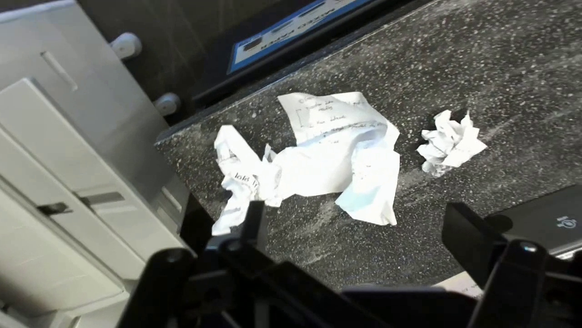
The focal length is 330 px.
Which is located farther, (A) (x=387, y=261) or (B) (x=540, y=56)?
(A) (x=387, y=261)

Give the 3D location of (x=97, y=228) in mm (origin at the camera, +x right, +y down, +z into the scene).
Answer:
(-438, 139, 748)

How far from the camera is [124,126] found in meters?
0.945

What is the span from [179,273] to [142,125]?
3.450 ft

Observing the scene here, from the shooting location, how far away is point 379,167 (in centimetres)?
36.8

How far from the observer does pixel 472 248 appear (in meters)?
0.136

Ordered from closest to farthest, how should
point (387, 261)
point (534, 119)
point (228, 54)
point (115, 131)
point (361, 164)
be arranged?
1. point (361, 164)
2. point (534, 119)
3. point (387, 261)
4. point (228, 54)
5. point (115, 131)

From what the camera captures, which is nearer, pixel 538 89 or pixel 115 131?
pixel 538 89

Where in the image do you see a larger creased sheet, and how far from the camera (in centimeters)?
[318, 168], 40.1 centimeters

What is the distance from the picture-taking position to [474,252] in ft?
0.440

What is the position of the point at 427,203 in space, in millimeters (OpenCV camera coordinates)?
(203, 56, 502)

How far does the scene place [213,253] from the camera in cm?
11.6

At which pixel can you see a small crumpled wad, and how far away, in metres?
[450, 145], 0.429 metres

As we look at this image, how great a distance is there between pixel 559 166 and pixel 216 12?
1057 mm

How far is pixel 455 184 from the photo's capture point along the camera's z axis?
0.488 metres

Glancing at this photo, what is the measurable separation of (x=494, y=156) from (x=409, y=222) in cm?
15.1

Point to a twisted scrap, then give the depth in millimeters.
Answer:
[243, 175], 374 millimeters

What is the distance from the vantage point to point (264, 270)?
0.310ft

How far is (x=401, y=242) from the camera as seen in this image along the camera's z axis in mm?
542

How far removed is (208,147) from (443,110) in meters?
0.299
